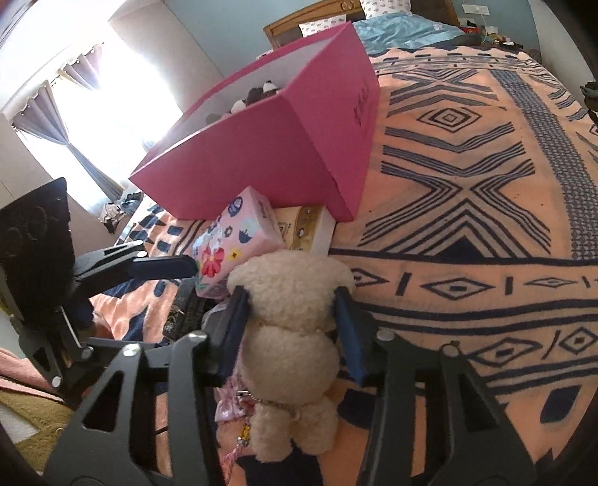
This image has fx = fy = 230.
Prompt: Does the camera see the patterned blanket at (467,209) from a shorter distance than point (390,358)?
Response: no

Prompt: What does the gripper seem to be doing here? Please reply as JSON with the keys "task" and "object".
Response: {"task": "grasping or moving a toy on a bed", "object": "fuzzy plush toy"}

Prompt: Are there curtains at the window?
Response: Yes, there are curtains tied back at the window.

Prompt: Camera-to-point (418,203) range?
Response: 5.5 in

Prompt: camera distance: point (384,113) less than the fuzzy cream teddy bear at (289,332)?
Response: no

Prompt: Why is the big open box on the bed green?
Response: It's not green; it's pink.

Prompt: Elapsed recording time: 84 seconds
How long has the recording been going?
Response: 84 seconds

